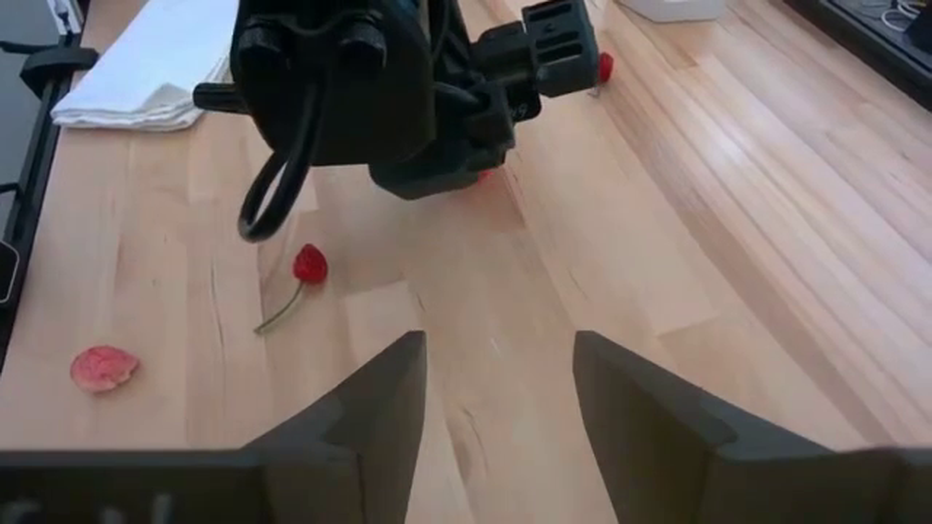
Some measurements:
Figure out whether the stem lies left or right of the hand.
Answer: left
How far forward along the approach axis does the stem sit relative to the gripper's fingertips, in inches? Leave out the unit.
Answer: 6.6
